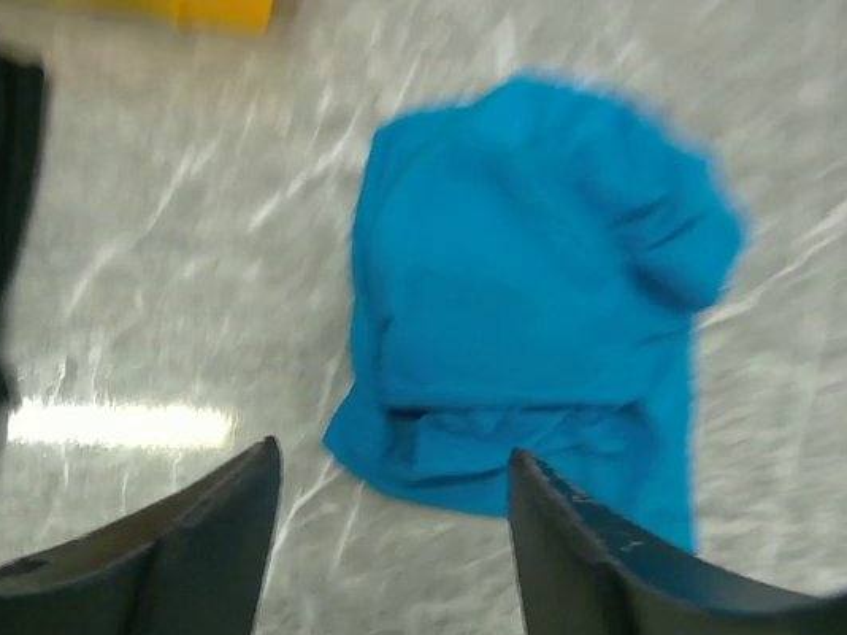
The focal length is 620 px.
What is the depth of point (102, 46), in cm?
32.8
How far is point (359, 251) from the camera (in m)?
0.342
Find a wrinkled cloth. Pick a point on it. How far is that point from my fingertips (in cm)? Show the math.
Where the fingertips would meet: at (393, 459), depth ≈ 14.9 cm
Wrinkled cloth: at (544, 238), depth ≈ 32.6 cm
Ahead = object depth − fingertip depth = 32.6 − 14.9 = 17.7 cm
Right of the fingertips ≈ 7.2 cm
Down from the fingertips ≈ -9.4 cm
Total distance = √(ahead² + right² + down²) = √(17.7² + 7.2² + (-9.4)²) = 21.3 cm
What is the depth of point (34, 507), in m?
0.279
